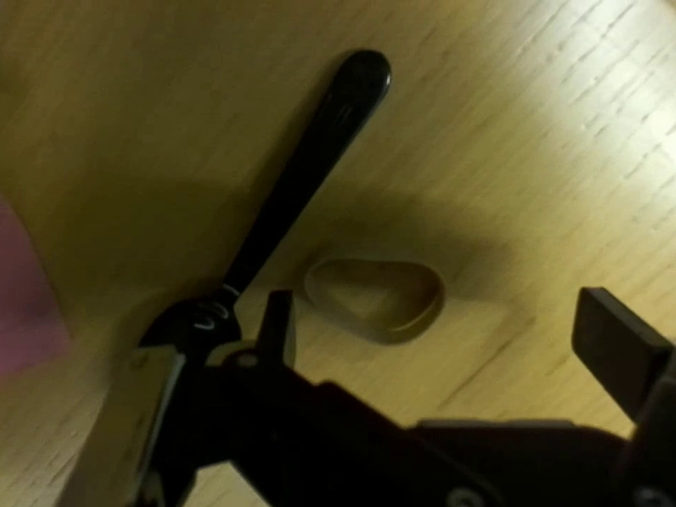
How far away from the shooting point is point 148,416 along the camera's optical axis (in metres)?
0.096

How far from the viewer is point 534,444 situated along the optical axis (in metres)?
0.088

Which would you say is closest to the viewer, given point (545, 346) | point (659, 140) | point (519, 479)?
point (519, 479)

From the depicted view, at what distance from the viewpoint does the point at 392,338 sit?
19.1cm

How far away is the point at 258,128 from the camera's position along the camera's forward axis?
6.86 inches

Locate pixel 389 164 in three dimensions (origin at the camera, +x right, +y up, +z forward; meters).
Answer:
(0.018, 0.030, 0.174)

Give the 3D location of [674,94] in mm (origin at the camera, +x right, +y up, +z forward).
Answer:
(106, 51, 162)

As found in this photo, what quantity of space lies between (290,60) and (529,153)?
3.31 inches

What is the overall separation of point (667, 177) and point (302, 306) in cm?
13.2

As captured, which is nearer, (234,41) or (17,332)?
(234,41)

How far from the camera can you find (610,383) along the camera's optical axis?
14.0cm

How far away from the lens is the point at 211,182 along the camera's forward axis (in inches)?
7.10

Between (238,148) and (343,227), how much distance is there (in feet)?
0.148

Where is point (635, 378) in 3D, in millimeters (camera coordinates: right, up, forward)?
(73, -31, 126)

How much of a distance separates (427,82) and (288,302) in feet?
0.275

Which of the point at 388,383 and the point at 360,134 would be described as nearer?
the point at 360,134

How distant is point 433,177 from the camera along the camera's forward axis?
0.175 m

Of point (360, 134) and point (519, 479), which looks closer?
point (519, 479)

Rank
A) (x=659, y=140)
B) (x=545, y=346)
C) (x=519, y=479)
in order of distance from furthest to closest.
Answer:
1. (x=545, y=346)
2. (x=659, y=140)
3. (x=519, y=479)

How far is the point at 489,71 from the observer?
16.5 cm

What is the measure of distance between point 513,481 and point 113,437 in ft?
0.222

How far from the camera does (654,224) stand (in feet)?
0.571

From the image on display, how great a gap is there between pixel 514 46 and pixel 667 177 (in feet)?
0.220
